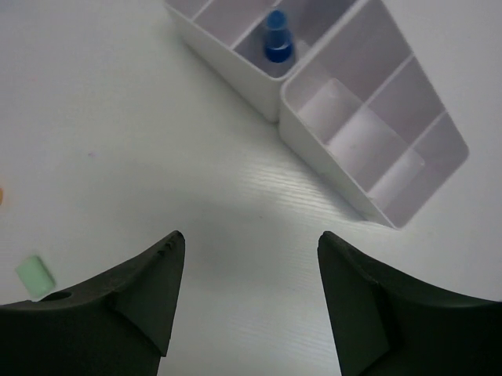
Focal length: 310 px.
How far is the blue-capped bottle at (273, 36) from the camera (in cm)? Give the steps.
Actual size ≈ 2.0 cm
Edge pixels: (263, 36), (292, 36)
Apparent size = 292 - 263 = 29 px
Depth = focal length * actual size / apparent size = 310 * 2.0 / 29 = 21.4 cm
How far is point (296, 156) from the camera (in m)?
0.330
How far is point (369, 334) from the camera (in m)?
0.084
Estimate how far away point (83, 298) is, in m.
0.072
